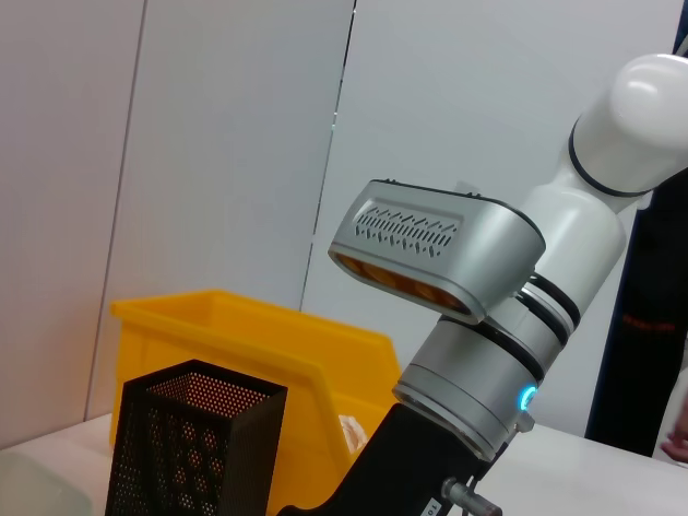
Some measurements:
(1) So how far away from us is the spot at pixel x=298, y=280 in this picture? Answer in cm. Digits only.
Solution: 92.5
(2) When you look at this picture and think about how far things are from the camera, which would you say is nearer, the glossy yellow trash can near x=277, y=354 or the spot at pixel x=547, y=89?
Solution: glossy yellow trash can near x=277, y=354
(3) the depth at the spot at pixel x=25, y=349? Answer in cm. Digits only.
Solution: 50.4
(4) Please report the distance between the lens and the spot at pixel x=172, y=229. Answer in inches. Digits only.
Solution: 24.9
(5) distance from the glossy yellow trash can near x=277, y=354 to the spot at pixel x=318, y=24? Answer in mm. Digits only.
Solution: 511
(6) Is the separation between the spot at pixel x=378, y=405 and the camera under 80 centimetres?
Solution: yes
